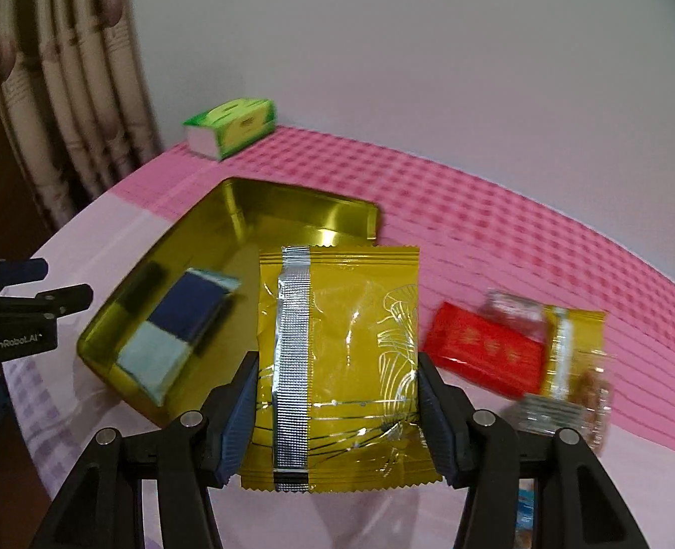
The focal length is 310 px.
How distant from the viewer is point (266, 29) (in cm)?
39.2

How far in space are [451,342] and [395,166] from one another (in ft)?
0.914

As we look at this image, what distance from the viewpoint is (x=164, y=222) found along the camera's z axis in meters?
0.330

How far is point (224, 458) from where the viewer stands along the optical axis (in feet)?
0.212

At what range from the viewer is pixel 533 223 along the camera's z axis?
0.334 m

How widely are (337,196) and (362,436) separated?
0.223 metres

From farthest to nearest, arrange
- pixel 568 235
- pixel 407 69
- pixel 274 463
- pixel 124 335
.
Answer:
pixel 407 69 → pixel 568 235 → pixel 124 335 → pixel 274 463

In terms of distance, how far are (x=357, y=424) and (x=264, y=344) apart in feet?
0.139

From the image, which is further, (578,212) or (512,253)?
(578,212)

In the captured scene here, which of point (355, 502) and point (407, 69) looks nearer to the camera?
point (355, 502)

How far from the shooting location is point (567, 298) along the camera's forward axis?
0.836 feet

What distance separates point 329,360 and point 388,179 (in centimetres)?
32.8

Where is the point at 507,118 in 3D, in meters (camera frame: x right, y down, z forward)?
(0.225, -0.207, 0.327)

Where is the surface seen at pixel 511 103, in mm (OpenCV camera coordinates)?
(225, -222, 309)

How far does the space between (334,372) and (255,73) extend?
0.567 m

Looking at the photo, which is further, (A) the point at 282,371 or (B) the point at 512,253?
(B) the point at 512,253

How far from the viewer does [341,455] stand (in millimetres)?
90

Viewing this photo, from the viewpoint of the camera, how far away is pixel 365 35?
1.118ft

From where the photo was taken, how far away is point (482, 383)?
20.0cm

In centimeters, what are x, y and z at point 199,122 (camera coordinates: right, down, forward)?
(-21.2, -23.4, 40.1)

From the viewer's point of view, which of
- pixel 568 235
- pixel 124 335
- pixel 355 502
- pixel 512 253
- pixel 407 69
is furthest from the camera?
pixel 407 69

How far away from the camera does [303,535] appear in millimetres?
136

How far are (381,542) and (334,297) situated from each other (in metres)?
0.156
